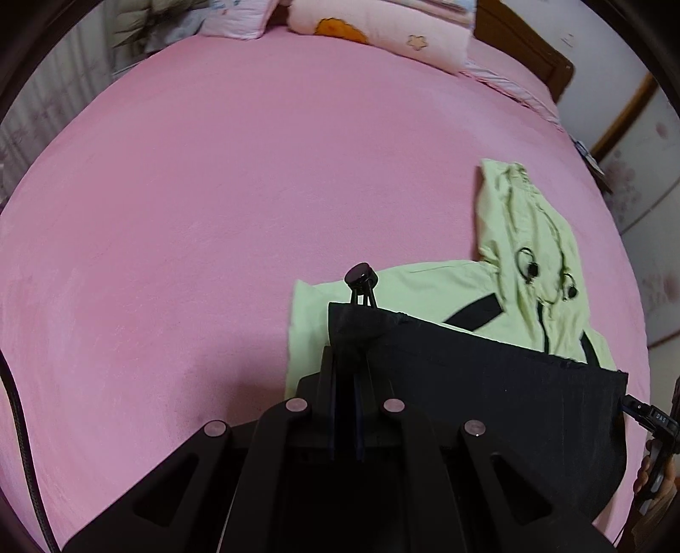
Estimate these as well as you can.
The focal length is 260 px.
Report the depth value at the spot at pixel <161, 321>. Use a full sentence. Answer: The scene depth at the spot at pixel <161, 321> is 0.186 m.
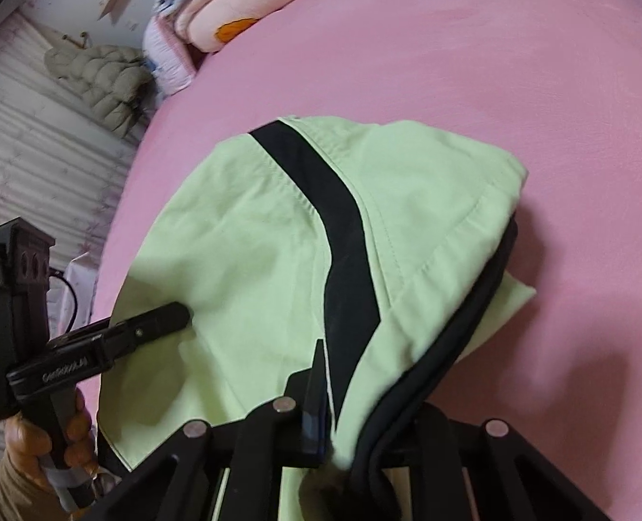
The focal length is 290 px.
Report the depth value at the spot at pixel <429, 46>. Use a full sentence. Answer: The scene depth at the spot at pixel <429, 46> is 0.277 m.
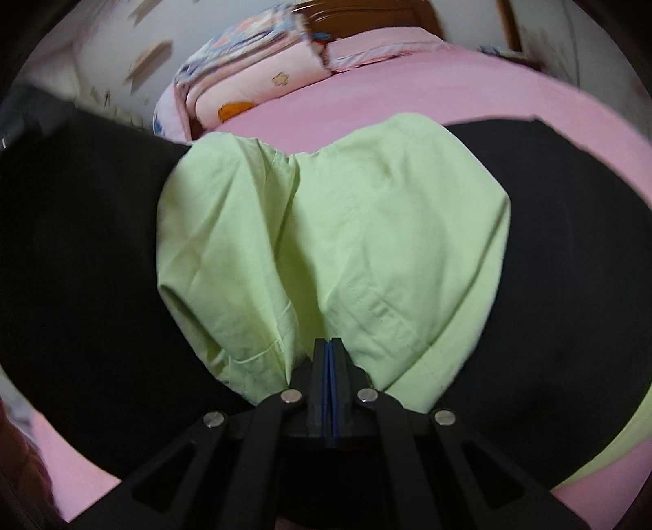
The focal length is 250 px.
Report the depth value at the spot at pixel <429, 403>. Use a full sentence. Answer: The scene depth at the spot at pixel <429, 403> is 0.099 m.
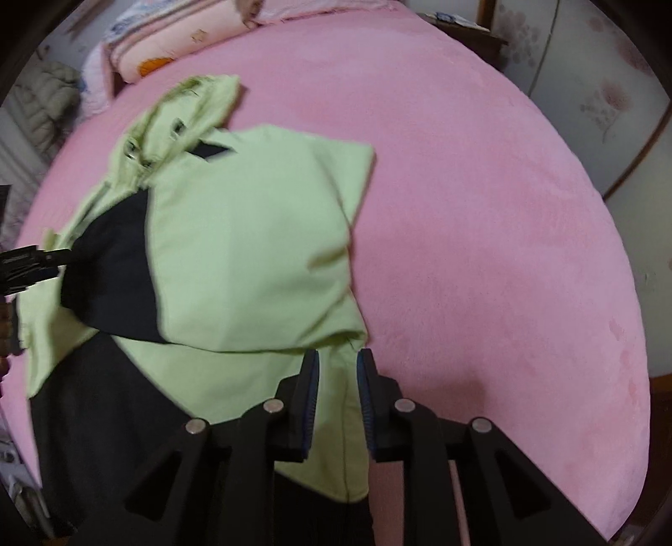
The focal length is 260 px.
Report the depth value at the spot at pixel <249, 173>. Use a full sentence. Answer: The scene depth at the spot at pixel <249, 173> is 0.225 m.
